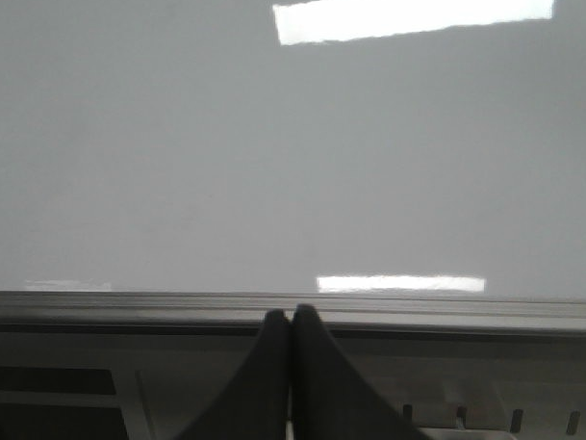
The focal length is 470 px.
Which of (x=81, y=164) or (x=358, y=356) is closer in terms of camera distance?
(x=358, y=356)

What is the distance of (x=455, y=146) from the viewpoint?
0.960 feet

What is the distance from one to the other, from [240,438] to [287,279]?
0.232 m

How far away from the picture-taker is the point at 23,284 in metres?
0.321

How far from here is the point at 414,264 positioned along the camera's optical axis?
28.8 centimetres

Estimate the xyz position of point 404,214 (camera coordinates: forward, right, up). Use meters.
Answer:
(0.292, 0.069, 0.004)

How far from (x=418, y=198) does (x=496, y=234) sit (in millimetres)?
50

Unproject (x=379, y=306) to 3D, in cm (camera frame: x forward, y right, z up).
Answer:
(28.7, 5.3, -5.2)

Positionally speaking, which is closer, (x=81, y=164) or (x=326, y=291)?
(x=326, y=291)

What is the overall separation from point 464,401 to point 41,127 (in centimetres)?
36.5

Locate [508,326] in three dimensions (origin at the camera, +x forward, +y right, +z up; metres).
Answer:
(0.272, 0.123, -0.061)

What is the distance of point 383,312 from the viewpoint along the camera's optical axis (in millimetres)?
285

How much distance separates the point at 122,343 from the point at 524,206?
0.900ft

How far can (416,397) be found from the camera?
357 millimetres

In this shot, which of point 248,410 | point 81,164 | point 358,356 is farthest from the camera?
point 81,164

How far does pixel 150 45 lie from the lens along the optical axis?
0.331m

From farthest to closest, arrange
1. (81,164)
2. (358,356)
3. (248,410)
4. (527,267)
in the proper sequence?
(81,164), (358,356), (527,267), (248,410)

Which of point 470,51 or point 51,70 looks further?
point 51,70

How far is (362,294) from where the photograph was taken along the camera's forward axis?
0.290 metres

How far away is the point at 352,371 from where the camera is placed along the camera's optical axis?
3.34 inches

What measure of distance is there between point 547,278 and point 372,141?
131 millimetres

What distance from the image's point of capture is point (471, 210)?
287mm

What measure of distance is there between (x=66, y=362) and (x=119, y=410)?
2.57 inches
